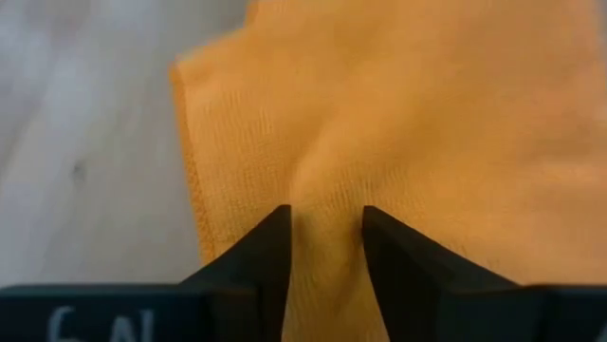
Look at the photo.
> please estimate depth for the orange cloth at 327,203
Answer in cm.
~11.4 centimeters
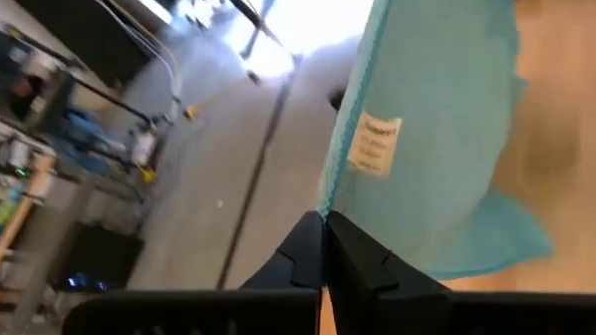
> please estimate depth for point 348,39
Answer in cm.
~211.1 centimeters
